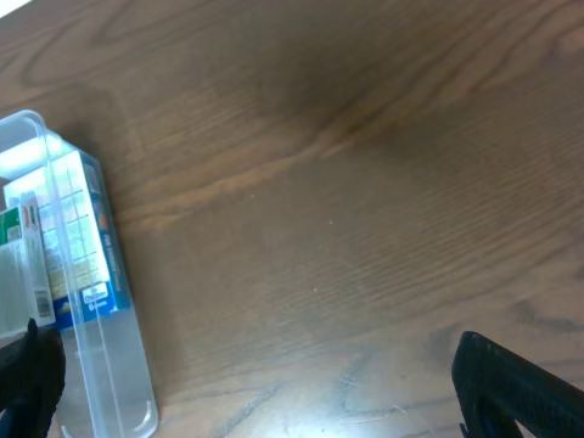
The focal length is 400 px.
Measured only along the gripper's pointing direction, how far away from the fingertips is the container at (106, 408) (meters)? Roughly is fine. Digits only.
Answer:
0.17
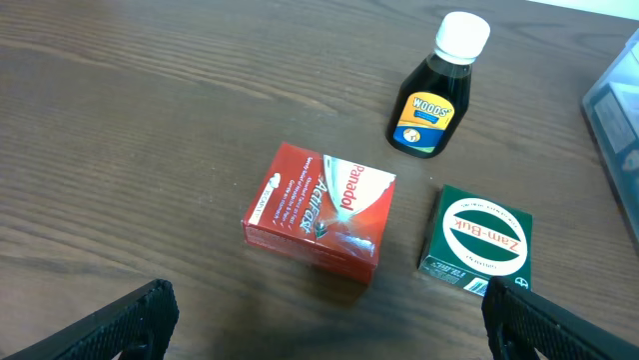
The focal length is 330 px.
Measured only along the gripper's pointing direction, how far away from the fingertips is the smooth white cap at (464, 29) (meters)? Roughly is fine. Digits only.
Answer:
0.15
